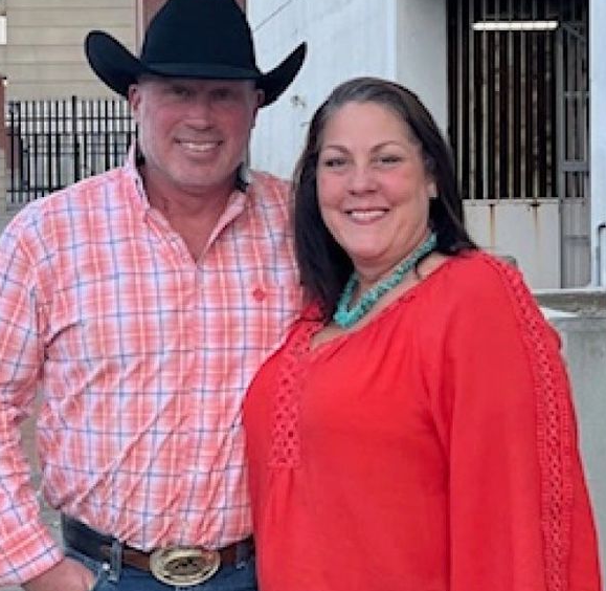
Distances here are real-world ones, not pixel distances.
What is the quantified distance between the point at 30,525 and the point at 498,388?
99 centimetres

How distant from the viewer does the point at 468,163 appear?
9.37 meters

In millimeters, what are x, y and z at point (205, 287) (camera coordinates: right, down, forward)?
(-184, -15, 2798)

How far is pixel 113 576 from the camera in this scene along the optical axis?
2789mm

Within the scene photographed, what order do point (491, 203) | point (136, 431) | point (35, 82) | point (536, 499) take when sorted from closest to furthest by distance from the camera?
point (536, 499) → point (136, 431) → point (491, 203) → point (35, 82)

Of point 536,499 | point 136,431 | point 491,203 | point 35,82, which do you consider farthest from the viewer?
point 35,82

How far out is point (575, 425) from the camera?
7.80ft

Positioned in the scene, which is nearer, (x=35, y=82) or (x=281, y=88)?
(x=281, y=88)

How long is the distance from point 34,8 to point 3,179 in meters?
17.0

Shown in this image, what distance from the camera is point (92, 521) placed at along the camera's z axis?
9.21ft

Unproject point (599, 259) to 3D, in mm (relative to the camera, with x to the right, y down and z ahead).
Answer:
(1223, -149, 6136)

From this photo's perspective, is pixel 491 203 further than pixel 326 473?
Yes

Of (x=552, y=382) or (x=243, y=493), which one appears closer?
(x=552, y=382)

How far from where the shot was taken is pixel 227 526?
2.78 metres

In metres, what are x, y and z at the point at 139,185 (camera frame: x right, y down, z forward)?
(-0.32, -0.21, 2.86)

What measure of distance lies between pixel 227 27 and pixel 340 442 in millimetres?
911

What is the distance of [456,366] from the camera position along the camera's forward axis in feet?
7.58

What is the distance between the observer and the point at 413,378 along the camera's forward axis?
2352 mm

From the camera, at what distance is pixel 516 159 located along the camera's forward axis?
30.8 ft

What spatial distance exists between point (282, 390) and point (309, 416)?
13 centimetres

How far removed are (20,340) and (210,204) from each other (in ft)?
1.47

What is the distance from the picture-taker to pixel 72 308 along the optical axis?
9.05ft

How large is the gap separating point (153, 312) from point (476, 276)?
0.67m
